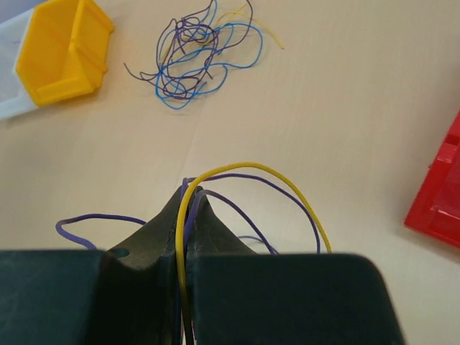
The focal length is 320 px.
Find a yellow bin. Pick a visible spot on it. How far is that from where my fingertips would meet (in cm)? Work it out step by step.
Where the fingertips would meet: pixel (190, 193), depth ≈ 14.9 cm
Yellow bin: pixel (60, 66), depth ≈ 57.5 cm
Ahead = object depth − fingertip depth = 57.5 − 14.9 = 42.6 cm
Right of the fingertips ≈ -25.0 cm
Down from the fingertips ≈ -17.3 cm
Distance = √(ahead² + right² + down²) = √(42.6² + (-25.0)² + (-17.3)²) = 52.3 cm
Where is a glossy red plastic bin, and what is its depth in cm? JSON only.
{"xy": [433, 215], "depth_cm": 22.5}
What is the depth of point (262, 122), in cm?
36.6
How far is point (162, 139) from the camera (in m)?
0.420
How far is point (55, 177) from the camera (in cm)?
48.2
